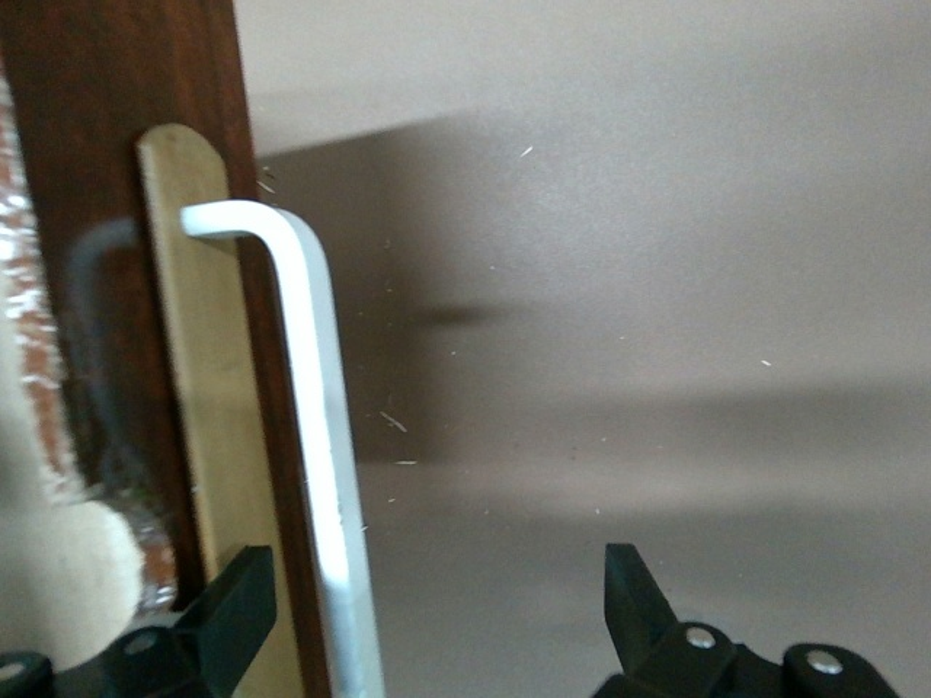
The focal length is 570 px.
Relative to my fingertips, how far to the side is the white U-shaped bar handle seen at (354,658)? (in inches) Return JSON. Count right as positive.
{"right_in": -0.7}
